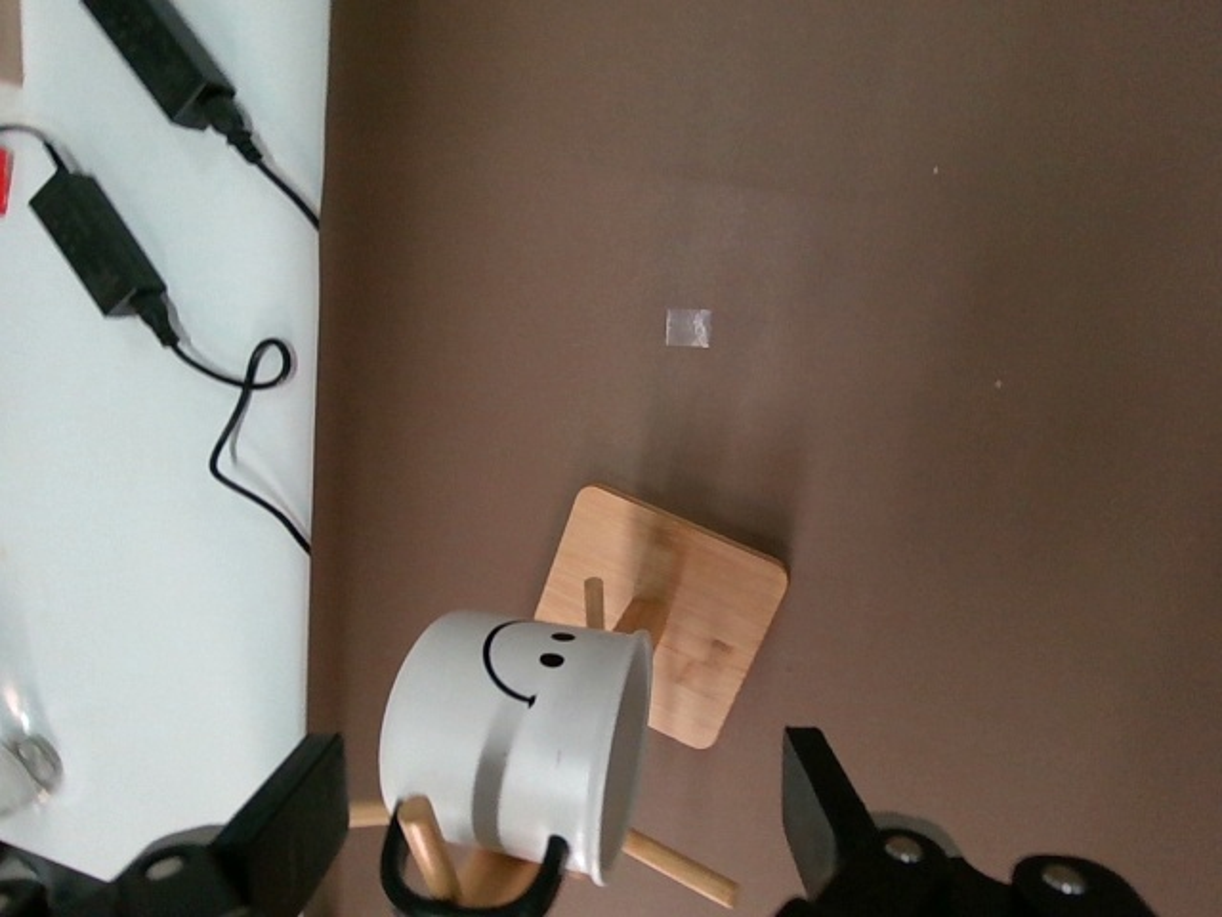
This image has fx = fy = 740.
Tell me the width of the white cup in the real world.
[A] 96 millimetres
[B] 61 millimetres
A
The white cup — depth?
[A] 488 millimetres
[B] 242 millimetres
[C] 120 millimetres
B
